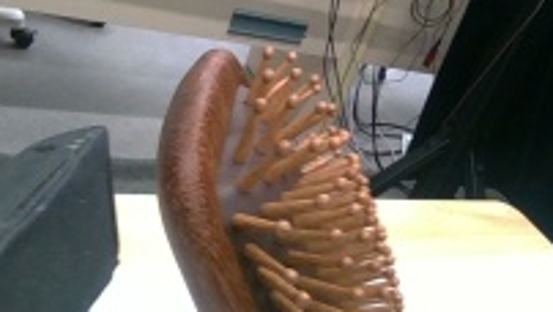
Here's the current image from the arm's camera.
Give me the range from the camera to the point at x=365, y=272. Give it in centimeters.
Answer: 13.4
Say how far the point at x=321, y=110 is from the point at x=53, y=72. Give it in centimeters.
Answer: 171.5
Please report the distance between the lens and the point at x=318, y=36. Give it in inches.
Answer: 61.8
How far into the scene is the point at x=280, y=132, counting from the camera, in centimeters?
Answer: 13.1
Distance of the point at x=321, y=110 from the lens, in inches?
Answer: 5.4
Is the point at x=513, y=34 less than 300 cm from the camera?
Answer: yes
